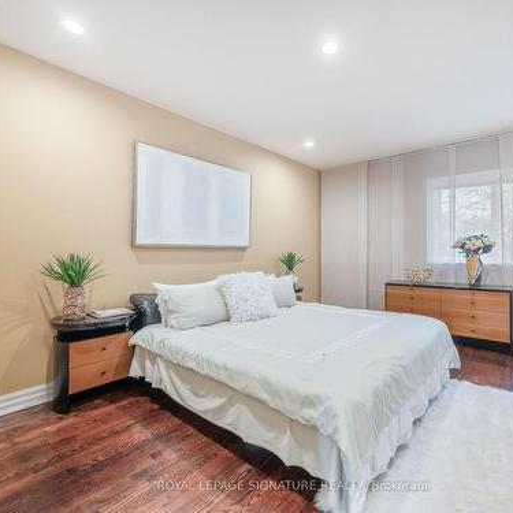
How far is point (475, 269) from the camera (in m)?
3.754
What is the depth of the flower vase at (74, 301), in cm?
234.4
